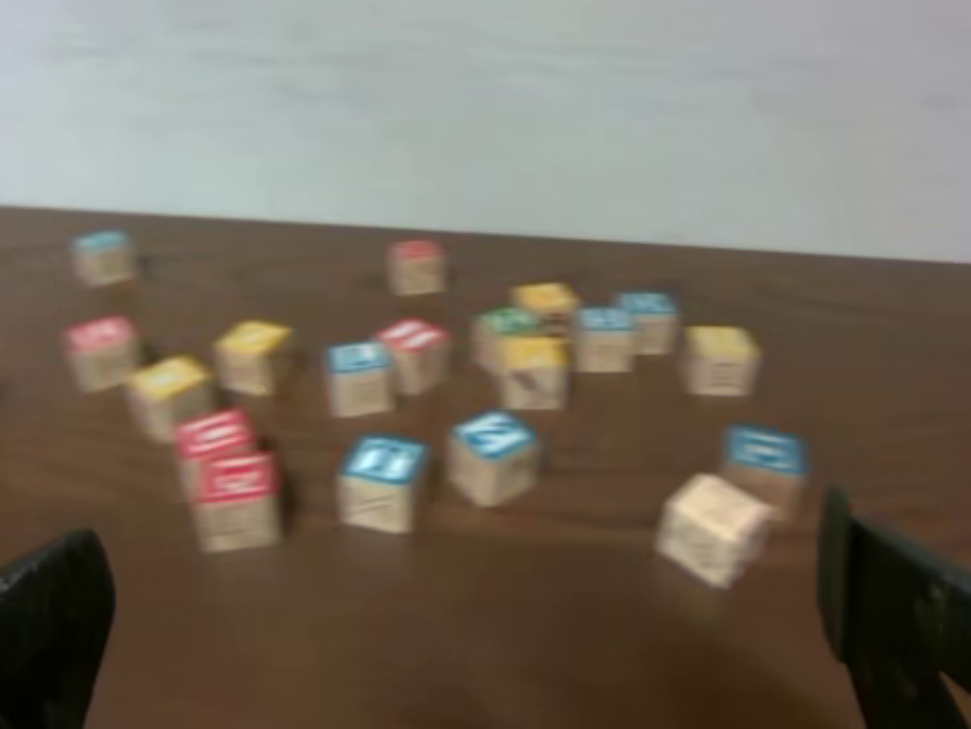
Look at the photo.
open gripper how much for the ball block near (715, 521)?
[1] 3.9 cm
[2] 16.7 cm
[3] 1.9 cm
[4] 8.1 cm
1
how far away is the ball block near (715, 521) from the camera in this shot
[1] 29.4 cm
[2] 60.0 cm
1
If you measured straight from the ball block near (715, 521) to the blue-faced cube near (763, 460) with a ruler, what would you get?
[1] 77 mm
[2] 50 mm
2
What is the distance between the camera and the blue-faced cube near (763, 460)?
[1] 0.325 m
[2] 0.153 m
1
